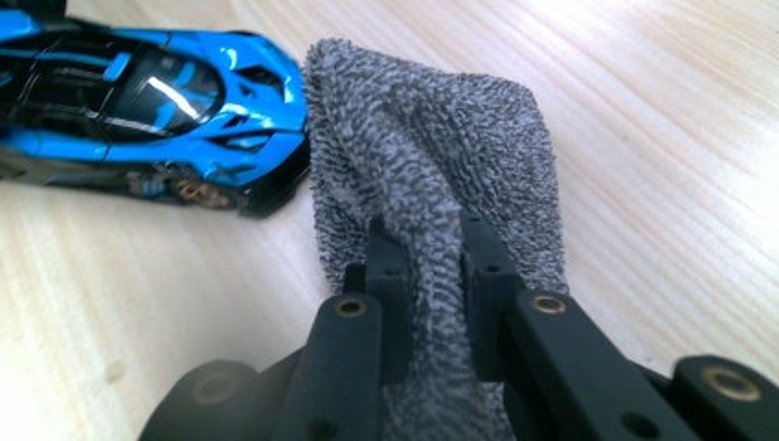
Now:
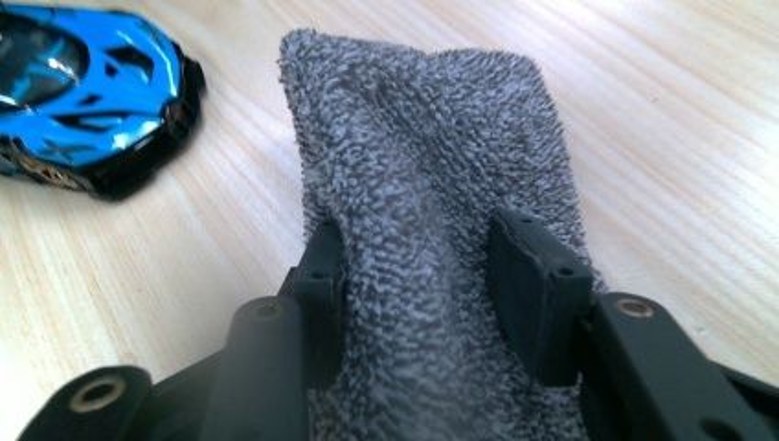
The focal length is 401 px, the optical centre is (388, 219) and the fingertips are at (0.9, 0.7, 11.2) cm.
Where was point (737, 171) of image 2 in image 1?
[695, 211]
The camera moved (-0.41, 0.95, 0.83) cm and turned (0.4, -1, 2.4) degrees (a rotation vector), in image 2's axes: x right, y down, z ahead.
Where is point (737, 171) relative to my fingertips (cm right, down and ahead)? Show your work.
Same point in image 1: (695, 211)
Lens distortion: small
With the camera's turn undone = (695, 211) rotated by (-0.4, 1, -2.4) degrees = (706, 201)
Shift in x = 706 - 737 = -31 px
Pixels from centre = 706 - 388 = 318 px
Depth = (focal length × move right - pixels from centre × move ahead) / shift = (401 × (-0.41) - 318 × 0.83) / (-31) = (-164.41 - 263.94) / (-31) = -428.35 / (-31) = 13.8 cm
Right of the camera = (x - centre x) × depth / focal length = (737 - 388) × 13.8 / 401 = 12.0 cm
Down from the camera = (y - centre y) × depth / focal length = (171 - 219) × 13.8 / 401 = -1.7 cm
From the fingertips = (right, down, depth) - fingertips = (12.0, -1.7, 13.8) - (0.9, 0.7, 11.2) = (11.1, -2.4, 2.6) cm
Between the fingers? no
